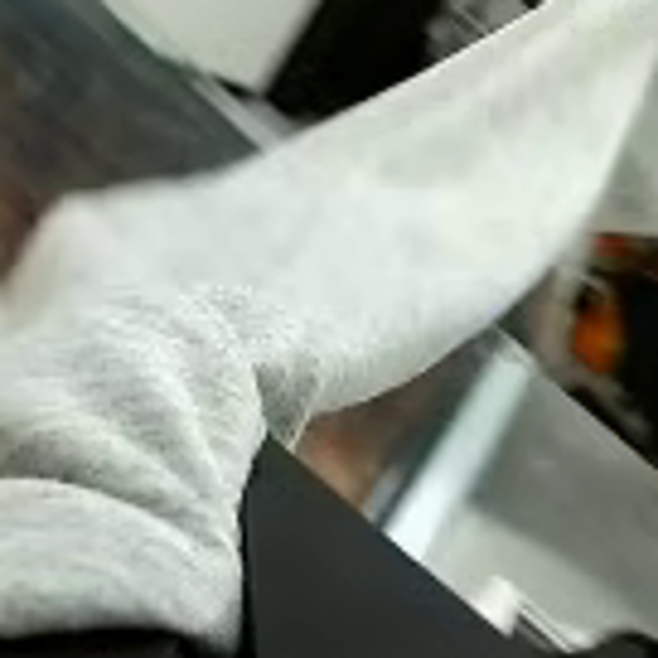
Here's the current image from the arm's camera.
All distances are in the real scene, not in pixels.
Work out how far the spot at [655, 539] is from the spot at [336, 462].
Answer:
Just about 15 inches.
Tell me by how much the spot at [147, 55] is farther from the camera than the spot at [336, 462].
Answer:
Approximately 10 inches.
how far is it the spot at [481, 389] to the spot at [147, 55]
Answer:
Best guess: 20 inches.
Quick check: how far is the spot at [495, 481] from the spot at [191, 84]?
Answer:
That's roughly 21 inches.
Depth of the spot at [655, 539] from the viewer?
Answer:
It's roughly 47 inches from the lens.
